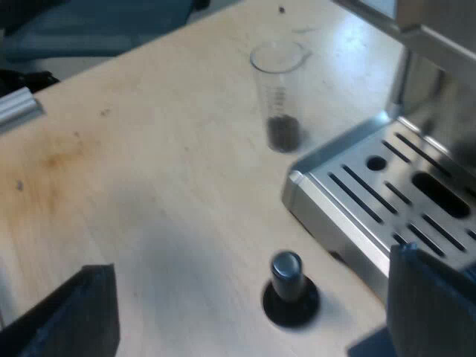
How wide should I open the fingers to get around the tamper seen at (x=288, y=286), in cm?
Roughly 4.5 centimetres
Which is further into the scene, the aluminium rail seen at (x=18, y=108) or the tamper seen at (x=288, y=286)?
The aluminium rail
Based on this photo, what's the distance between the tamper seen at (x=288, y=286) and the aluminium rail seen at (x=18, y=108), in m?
Roughly 0.444 metres
